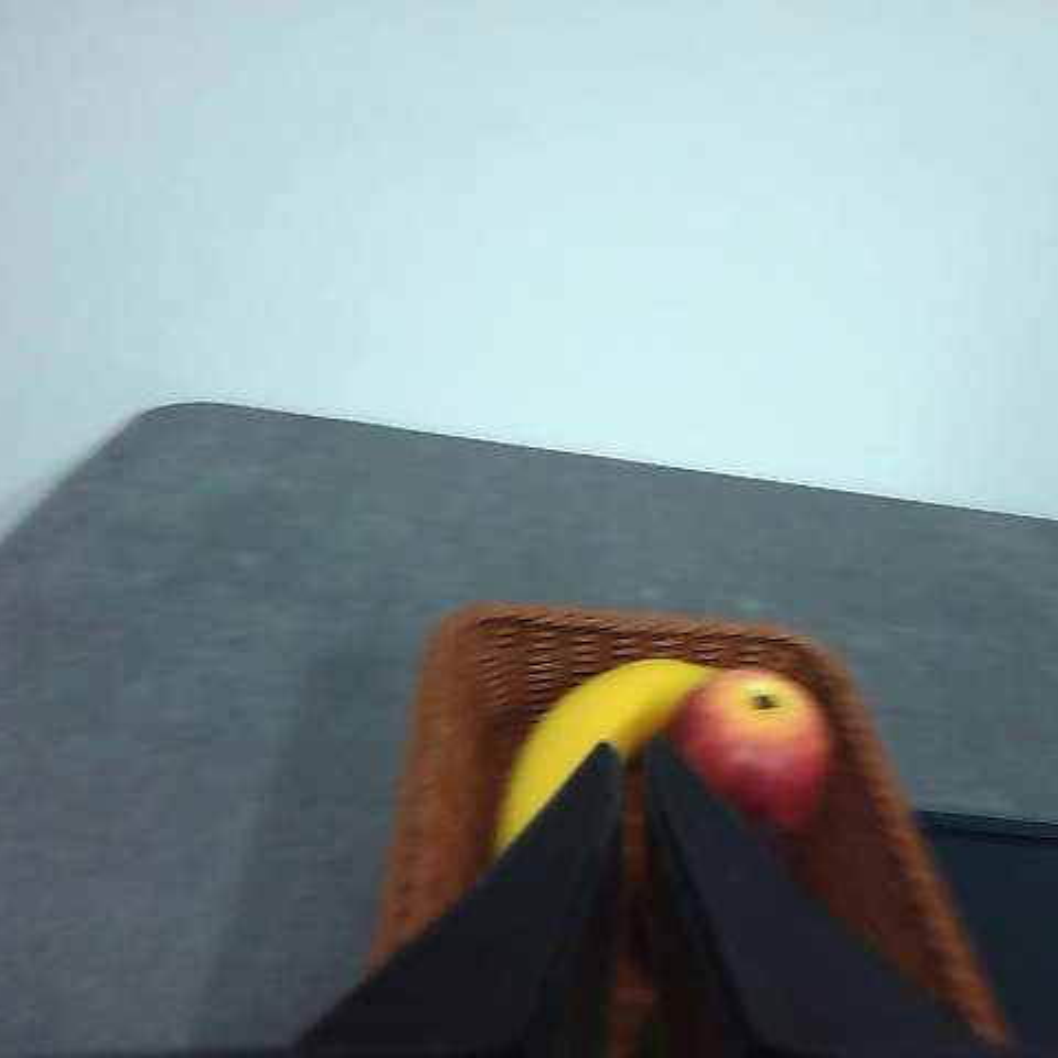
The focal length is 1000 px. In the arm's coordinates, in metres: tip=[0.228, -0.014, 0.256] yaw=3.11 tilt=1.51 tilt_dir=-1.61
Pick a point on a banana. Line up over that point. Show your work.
Banana: pixel (576, 730)
Going straight down, the gripper lands: below the picture
Error right in the picture ≈ 0.001 m
Error up in the picture ≈ 0.246 m
Picture right, in the arm's axes = (cos(yaw), sin(yaw)) = (cos(3.11), sin(3.11)) = (-1.000, 0.032)
Picture up, in the arm's axes = (-sin(yaw), cos(yaw)) = (-0.032, -1.000)
Move = error right × picture right + error up × picture up = 0.001 × (-1.000, 0.032) + 0.246 × (-0.032, -1.000) = (-0.009, -0.246) m
New position = tip + move = (0.228, -0.014) + (-0.009, -0.246) = (0.219, -0.260) m
Length of the move = √((-0.009)² + (-0.246)²) = 0.246 m
Lined up already (within 0.02 m)? 0.246 ≥ 0.02, so no
